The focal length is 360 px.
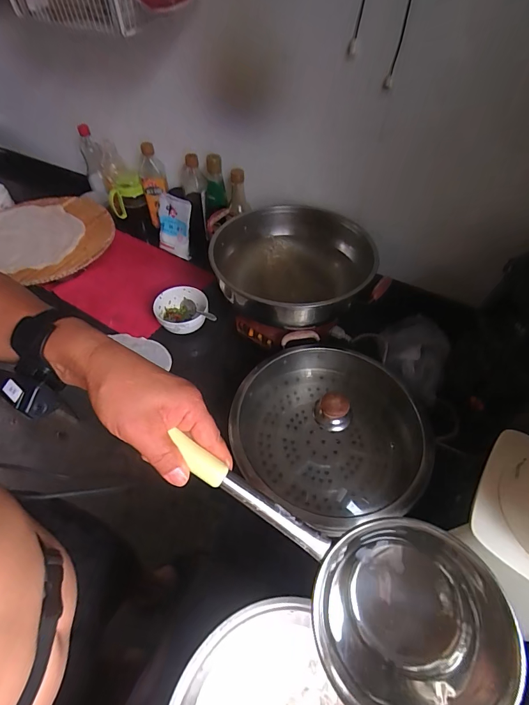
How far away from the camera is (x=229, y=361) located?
91.1cm

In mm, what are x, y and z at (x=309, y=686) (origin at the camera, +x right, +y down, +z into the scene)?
(58, 428, 460)

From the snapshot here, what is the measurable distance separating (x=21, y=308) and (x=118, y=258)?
0.653 meters

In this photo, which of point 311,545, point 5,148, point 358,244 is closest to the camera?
point 311,545

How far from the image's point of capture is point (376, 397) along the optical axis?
2.489ft

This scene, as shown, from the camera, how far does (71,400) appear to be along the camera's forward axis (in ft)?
4.416

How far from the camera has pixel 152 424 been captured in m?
0.302

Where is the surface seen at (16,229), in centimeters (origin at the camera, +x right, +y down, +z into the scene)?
(-58.2, -28.9, 84.5)

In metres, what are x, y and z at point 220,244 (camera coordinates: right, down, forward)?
(-0.093, -0.225, 0.751)

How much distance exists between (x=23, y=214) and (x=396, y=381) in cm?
93.9

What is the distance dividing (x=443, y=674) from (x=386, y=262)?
993mm

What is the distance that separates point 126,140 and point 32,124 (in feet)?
1.085

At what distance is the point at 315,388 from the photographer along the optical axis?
751 millimetres

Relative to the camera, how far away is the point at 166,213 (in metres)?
0.903

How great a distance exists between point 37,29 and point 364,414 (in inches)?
42.21

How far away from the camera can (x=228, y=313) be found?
3.055 feet

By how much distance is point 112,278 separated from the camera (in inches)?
36.04

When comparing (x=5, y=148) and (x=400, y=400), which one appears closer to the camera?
(x=400, y=400)

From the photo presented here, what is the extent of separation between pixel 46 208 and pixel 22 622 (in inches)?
34.89

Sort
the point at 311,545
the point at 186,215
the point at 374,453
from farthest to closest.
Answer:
the point at 186,215 > the point at 374,453 > the point at 311,545

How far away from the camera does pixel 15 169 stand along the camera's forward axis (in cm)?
109.8

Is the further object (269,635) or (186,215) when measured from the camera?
(186,215)

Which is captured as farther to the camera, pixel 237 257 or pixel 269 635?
pixel 237 257
